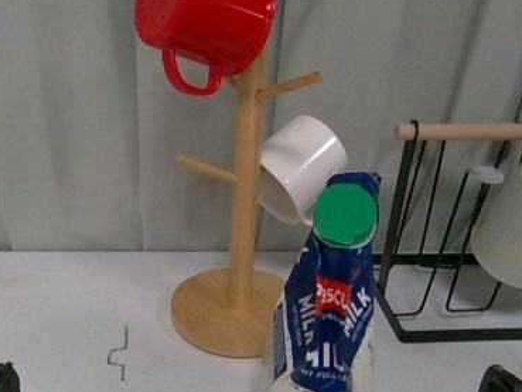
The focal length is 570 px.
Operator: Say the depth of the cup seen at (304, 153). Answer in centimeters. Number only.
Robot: 45.6
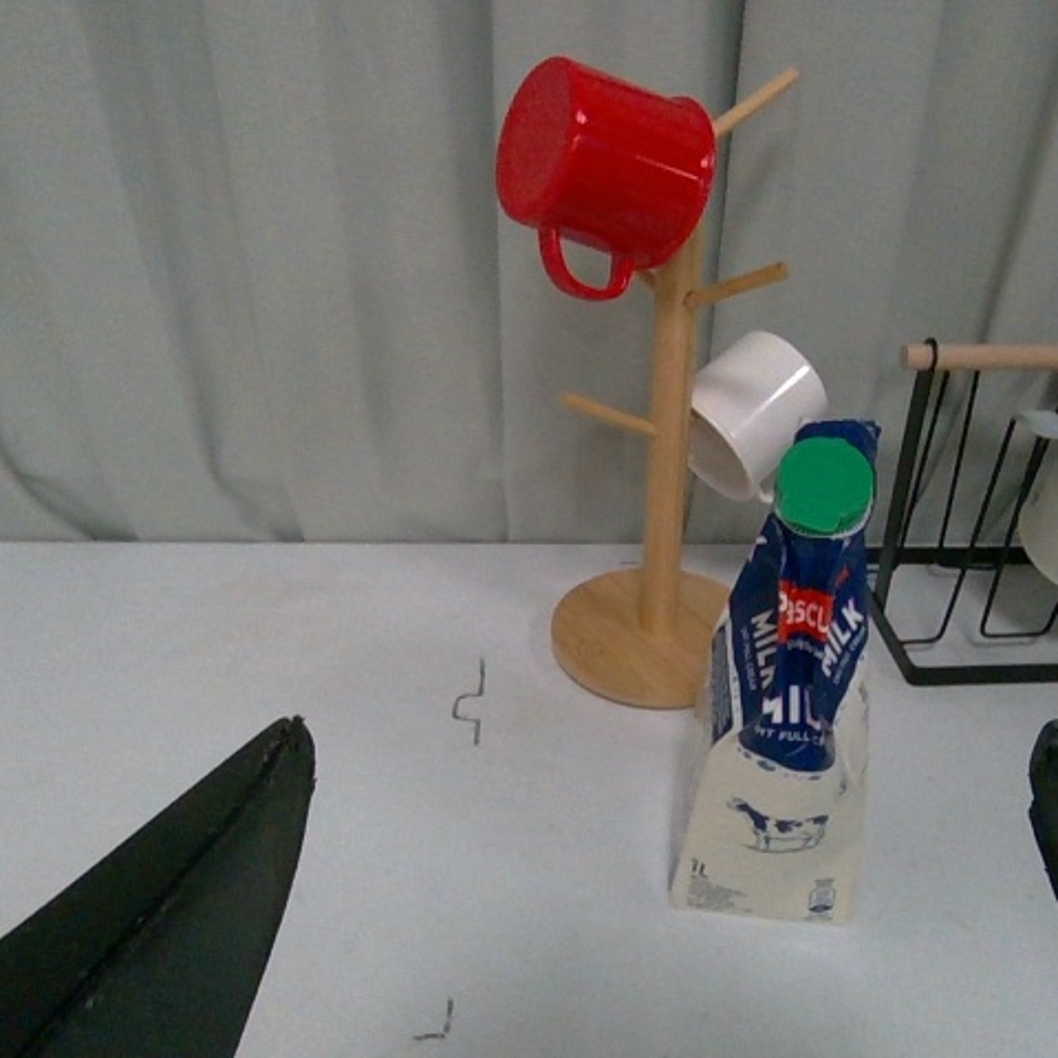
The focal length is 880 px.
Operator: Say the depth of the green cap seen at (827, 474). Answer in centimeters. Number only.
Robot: 27.7
